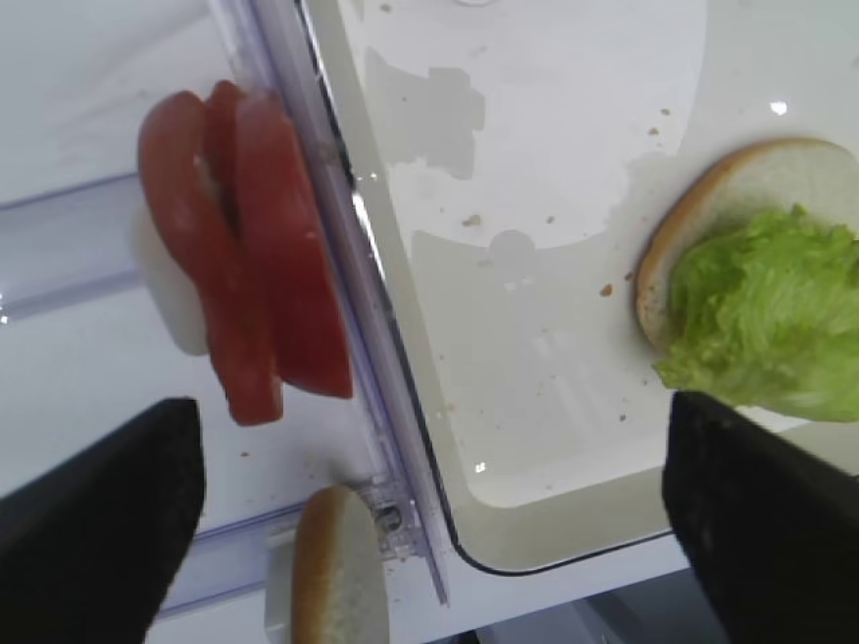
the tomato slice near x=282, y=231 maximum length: 0.07 m
